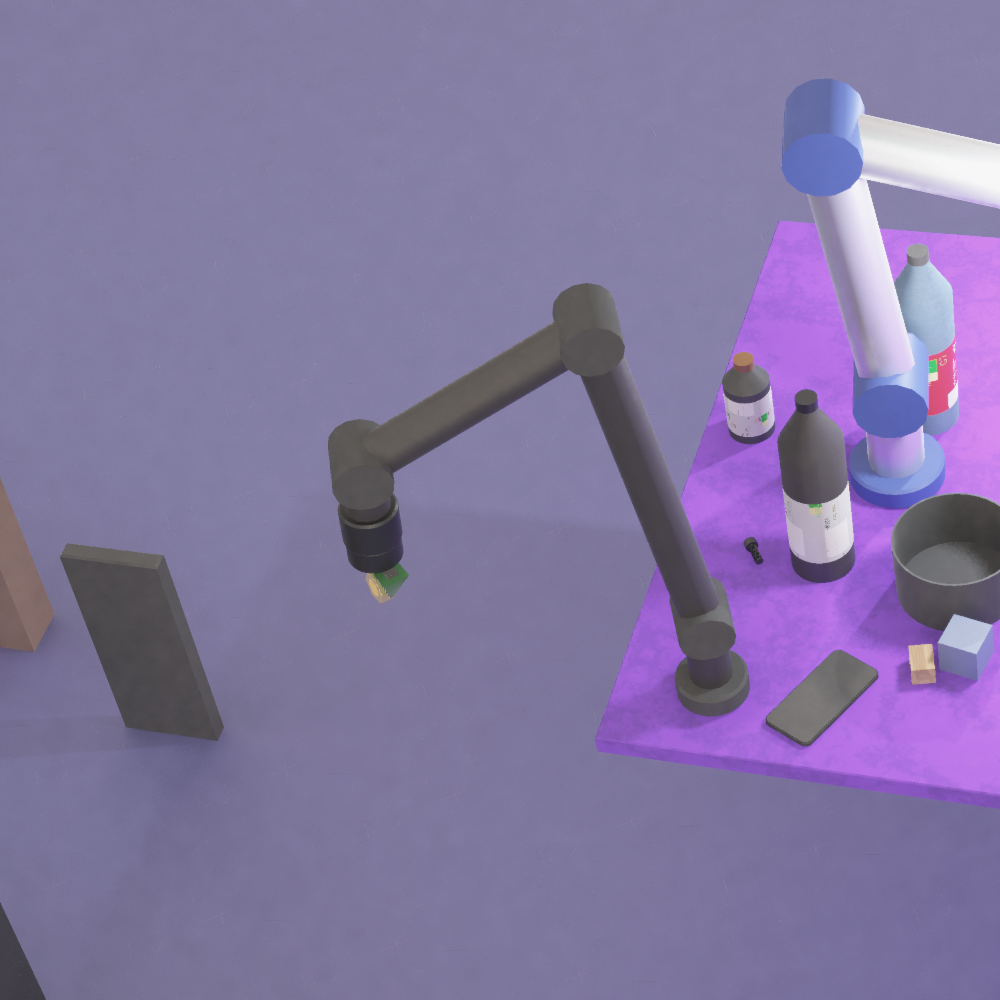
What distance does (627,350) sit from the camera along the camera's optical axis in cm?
558.4

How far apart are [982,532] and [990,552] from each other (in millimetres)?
30

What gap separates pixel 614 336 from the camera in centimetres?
322.5

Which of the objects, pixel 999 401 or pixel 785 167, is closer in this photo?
pixel 785 167

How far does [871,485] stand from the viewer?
3.91m

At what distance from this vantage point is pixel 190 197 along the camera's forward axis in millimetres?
6147

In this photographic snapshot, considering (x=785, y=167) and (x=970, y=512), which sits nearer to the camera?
(x=785, y=167)

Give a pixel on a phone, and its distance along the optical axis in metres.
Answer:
(821, 697), 3.690 metres

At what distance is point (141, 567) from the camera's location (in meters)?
4.72

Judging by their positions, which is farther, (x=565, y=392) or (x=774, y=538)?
(x=565, y=392)

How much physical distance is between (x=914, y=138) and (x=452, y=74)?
2.90m

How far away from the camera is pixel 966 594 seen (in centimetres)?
368.6

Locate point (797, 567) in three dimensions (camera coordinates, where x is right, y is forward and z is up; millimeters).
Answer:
(407, 3846, -92)

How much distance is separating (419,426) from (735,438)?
858 mm

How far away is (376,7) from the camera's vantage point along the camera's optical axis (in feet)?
21.45

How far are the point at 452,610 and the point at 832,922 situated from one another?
99.9 centimetres

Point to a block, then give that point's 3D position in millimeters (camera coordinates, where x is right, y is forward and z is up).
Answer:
(965, 647), at (605, 3651, -192)

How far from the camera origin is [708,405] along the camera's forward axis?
5.44 meters

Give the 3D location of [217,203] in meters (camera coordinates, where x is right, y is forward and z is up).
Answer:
(-0.615, 6.117, 0.645)
